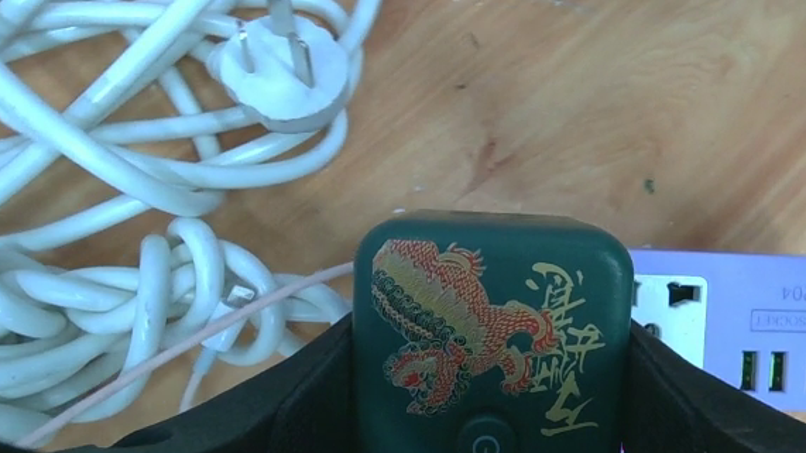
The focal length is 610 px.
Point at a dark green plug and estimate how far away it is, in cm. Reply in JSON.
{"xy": [493, 349], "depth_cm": 11.9}
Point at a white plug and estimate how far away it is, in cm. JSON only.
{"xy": [281, 81], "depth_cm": 16.6}
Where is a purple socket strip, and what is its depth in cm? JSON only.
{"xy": [761, 328], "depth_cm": 18.8}
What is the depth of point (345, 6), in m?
0.218
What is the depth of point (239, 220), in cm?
20.8
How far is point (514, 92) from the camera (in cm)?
23.1
